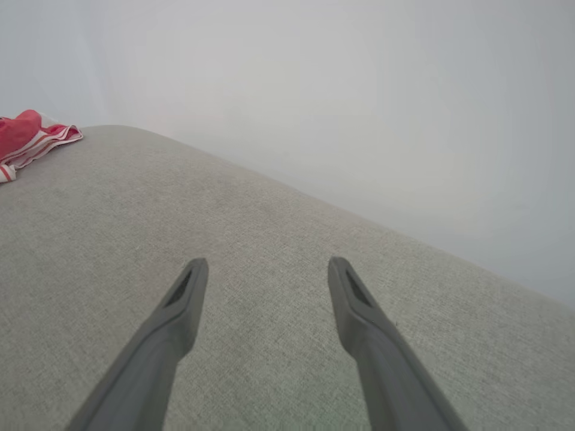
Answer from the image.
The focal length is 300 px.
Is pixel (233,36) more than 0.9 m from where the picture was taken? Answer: no
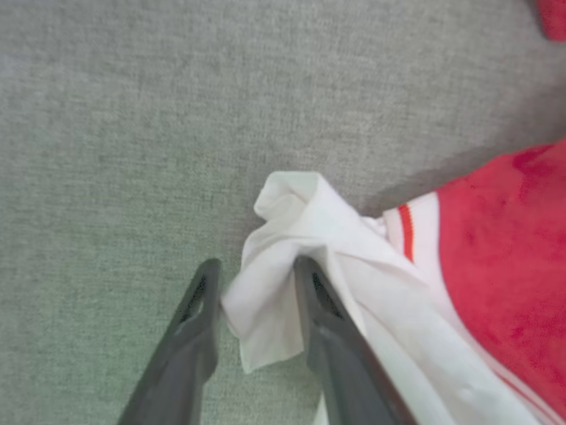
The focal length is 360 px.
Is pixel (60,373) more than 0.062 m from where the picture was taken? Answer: yes
